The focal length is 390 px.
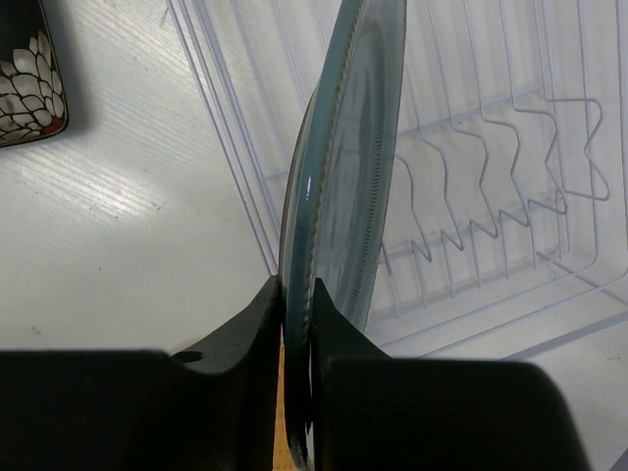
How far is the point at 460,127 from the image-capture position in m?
0.355

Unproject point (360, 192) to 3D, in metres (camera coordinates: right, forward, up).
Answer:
(0.028, 0.223, 0.026)

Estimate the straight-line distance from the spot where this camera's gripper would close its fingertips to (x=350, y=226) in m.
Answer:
0.079

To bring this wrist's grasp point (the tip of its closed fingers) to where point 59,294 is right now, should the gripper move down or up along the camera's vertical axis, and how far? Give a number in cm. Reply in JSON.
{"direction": "down", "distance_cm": 3.3}

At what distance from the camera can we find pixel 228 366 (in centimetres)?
6.6

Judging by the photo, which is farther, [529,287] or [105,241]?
[529,287]

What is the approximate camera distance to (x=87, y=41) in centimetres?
29.5

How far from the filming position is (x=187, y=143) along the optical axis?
1.061 ft

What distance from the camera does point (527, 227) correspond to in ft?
1.282

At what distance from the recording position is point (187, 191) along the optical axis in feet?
1.092

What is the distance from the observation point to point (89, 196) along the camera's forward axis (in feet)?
1.056

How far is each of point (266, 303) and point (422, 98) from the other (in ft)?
0.965

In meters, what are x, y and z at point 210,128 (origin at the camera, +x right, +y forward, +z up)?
(-0.086, 0.323, 0.093)

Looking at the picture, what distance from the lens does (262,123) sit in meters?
0.328

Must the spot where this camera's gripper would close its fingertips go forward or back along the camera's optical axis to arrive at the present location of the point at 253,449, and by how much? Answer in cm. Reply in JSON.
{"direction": "back", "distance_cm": 7.3}

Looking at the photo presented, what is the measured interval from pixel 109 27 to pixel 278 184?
178 millimetres

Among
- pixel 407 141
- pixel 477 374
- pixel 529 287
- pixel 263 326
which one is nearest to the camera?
pixel 477 374

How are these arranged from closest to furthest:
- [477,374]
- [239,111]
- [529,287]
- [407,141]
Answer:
1. [477,374]
2. [239,111]
3. [407,141]
4. [529,287]

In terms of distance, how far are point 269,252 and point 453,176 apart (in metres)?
0.189

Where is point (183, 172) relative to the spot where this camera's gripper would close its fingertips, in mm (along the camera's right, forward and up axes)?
(-104, 179, 74)

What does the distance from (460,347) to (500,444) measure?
0.423m

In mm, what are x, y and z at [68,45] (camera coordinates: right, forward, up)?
(-189, 293, 149)

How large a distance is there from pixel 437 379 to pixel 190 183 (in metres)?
0.325

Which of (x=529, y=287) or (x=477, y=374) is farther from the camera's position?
(x=529, y=287)

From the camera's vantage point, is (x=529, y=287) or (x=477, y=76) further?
(x=529, y=287)

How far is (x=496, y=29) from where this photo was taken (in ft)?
1.113

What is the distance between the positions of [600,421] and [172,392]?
604 mm
